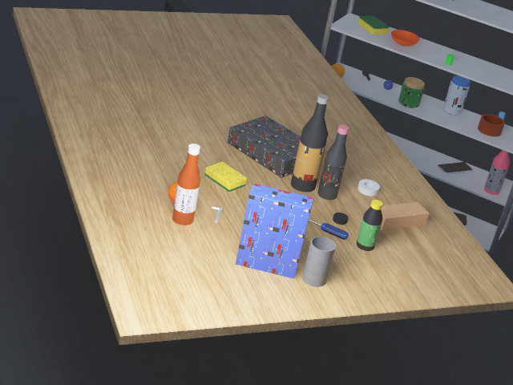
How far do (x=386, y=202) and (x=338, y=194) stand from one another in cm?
14.8

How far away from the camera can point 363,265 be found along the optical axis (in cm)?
274.0

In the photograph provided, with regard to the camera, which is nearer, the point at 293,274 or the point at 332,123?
the point at 293,274

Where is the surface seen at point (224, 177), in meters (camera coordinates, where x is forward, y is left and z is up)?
(2.952, 0.095, 0.043)

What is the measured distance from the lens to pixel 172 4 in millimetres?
4241

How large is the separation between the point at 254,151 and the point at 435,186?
1.57 m

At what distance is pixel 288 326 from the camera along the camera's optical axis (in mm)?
2495

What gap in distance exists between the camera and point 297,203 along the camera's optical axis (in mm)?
2533

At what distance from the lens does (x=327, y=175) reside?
2.96 metres

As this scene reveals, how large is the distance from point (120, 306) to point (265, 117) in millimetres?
1038

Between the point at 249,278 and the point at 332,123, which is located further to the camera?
the point at 332,123

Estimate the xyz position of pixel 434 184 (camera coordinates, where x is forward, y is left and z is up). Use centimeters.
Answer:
(447.5, -78.9, 3.7)

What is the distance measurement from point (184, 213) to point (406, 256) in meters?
0.63

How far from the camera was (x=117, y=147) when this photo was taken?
3.04 metres

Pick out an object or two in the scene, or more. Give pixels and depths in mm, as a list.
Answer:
- bottle [187, 188]: 2696 mm
- screwdriver [333, 230]: 2830 mm

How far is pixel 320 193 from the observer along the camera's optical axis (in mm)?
3002

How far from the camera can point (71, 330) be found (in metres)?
3.26

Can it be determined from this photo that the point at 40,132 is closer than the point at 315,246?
No
